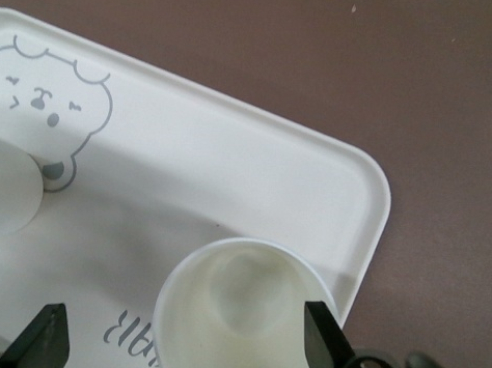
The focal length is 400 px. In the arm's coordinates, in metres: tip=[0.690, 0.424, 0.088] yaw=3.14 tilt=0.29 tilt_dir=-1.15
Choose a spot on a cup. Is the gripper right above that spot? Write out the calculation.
Cup: at (228, 310)
Where the gripper would land: (210, 279)
Offset right in the picture: about 0.011 m
Offset up in the picture: about -0.019 m
Picture right, in the arm's axes = (cos(yaw), sin(yaw)) = (cos(3.14), sin(3.14)) = (-1.000, 0.002)
Picture up, in the arm's axes = (-sin(yaw), cos(yaw)) = (-0.002, -1.000)
Move = offset right * picture right + offset up * picture up = 0.011 * (-1.000, 0.002) + (-0.019) * (-0.002, -1.000) = (-0.011, 0.019) m
Target = tip + move = (0.690, 0.424) + (-0.011, 0.019) = (0.679, 0.443) m
Distance to move = sqrt((-0.011)^2 + 0.019^2) = 0.022 m
Lined up (within 0.02 m)? 0.022 >= 0.02, so no
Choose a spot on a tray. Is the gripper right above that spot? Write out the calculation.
Tray: at (162, 166)
Where the gripper would land: (210, 279)
Offset right in the picture: about -0.030 m
Offset up in the picture: about 0.071 m
Picture right, in the arm's axes = (cos(yaw), sin(yaw)) = (cos(3.14), sin(3.14)) = (-1.000, 0.002)
Picture up, in the arm's axes = (-sin(yaw), cos(yaw)) = (-0.002, -1.000)
Move = offset right * picture right + offset up * picture up = -0.030 * (-1.000, 0.002) + 0.071 * (-0.002, -1.000) = (0.030, -0.071) m
Target = tip + move = (0.690, 0.424) + (0.030, -0.071) = (0.720, 0.353) m
Distance to move = sqrt(0.030^2 + (-0.071)^2) = 0.077 m
Lined up (within 0.02 m)? 0.077 >= 0.02, so no
